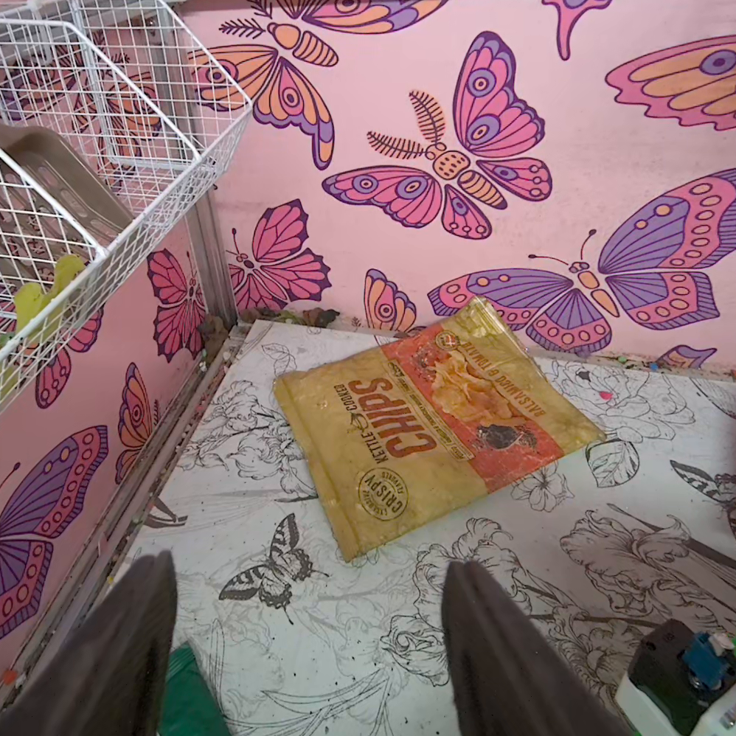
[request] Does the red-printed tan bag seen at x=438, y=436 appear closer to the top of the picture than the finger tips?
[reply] Yes.
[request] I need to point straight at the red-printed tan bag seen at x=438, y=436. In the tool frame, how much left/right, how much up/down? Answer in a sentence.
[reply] You'd move 12.9 centimetres right and 25.4 centimetres down.
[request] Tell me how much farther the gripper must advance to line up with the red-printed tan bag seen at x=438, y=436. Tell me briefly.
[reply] The red-printed tan bag seen at x=438, y=436: 33.3 centimetres.
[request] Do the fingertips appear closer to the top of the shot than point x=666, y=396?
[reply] No.
